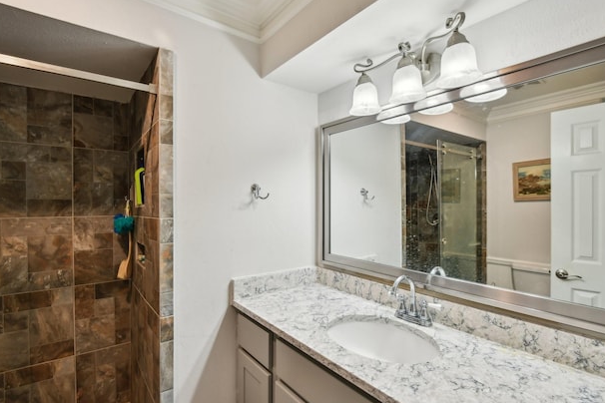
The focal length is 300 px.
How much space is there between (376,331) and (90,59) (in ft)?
6.27

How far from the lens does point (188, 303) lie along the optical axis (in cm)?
144

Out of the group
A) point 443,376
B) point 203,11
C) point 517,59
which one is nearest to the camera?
point 443,376

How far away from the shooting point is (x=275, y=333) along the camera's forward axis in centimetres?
129

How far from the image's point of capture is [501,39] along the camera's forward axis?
3.72 feet

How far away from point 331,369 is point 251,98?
54.4 inches

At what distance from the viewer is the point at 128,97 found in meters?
2.08

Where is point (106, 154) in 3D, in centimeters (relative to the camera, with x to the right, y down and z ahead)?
(-141, -34, 211)

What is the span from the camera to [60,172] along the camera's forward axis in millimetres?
1943

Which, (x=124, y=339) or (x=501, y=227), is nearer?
(x=501, y=227)

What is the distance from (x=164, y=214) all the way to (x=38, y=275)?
1224 mm

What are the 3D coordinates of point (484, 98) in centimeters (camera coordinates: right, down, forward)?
(73, -41, 120)

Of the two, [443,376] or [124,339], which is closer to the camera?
[443,376]

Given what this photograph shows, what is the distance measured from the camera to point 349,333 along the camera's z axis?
1.37 meters

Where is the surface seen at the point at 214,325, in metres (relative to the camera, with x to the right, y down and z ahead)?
(-0.46, 0.64, 1.52)

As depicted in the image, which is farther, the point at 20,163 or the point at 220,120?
the point at 20,163

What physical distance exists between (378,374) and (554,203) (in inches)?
32.4

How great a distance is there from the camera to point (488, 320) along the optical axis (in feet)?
3.78

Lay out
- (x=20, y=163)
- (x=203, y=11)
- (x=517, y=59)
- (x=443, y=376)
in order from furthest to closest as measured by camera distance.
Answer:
(x=20, y=163) > (x=203, y=11) > (x=517, y=59) > (x=443, y=376)

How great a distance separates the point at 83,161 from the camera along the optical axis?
203 centimetres

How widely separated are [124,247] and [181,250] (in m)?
1.03

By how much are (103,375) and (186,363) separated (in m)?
1.12

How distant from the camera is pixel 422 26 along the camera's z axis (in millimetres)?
1208
